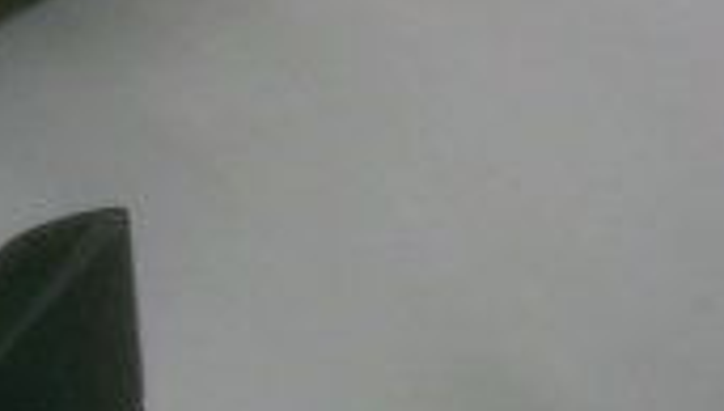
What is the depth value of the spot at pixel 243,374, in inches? 8.7 in
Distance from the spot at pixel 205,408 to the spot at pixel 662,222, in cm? 11.9 cm
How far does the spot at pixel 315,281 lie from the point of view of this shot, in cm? 23.5 cm
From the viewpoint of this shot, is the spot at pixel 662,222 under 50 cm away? Yes
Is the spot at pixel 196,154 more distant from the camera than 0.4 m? No
